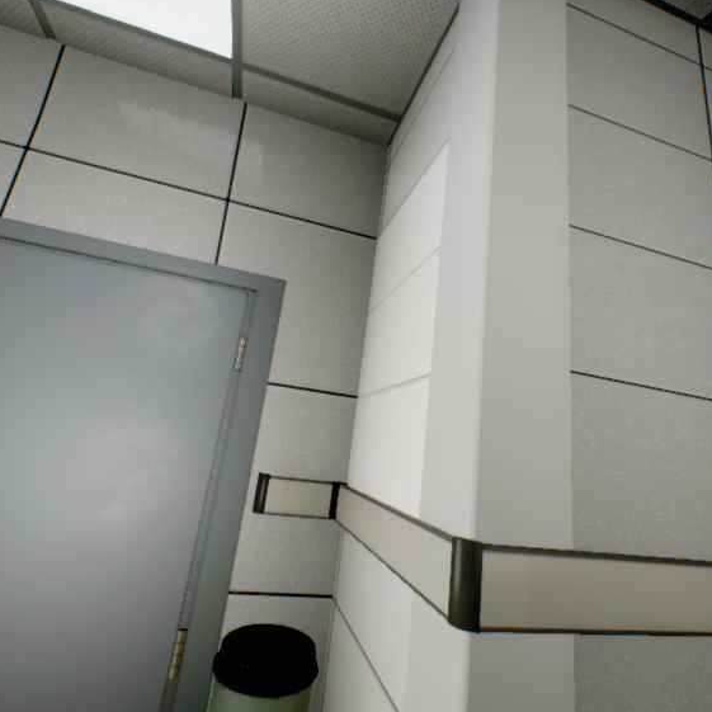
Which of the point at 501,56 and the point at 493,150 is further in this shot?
the point at 501,56

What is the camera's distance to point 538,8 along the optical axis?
4.63 feet

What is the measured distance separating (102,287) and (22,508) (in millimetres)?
1043

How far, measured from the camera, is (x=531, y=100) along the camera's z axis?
4.31ft

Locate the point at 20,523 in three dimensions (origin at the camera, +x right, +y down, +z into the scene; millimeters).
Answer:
(-1438, 714, 1796)

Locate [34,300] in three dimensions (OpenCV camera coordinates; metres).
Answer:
(-1.54, -0.27, 1.95)

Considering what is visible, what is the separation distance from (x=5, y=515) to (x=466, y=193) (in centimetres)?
228

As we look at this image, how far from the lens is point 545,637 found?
3.26ft

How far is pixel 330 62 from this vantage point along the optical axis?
211 centimetres

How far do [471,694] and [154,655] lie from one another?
1563 mm

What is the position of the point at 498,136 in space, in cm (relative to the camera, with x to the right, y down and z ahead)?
(45, -70, 125)

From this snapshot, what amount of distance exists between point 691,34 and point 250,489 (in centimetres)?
290

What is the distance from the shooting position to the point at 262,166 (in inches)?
94.8

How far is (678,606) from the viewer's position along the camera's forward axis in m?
1.08

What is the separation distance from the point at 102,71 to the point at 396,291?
2115mm

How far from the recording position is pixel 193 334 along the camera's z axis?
83.4 inches

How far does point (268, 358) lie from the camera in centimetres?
219

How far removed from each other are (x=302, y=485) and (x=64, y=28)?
274 centimetres

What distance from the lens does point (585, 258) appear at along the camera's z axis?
129 cm

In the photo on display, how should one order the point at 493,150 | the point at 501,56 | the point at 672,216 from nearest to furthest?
the point at 493,150, the point at 501,56, the point at 672,216

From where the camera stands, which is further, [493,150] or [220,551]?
[220,551]

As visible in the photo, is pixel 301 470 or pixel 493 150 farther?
pixel 301 470

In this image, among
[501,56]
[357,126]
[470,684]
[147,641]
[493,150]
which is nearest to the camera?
[470,684]
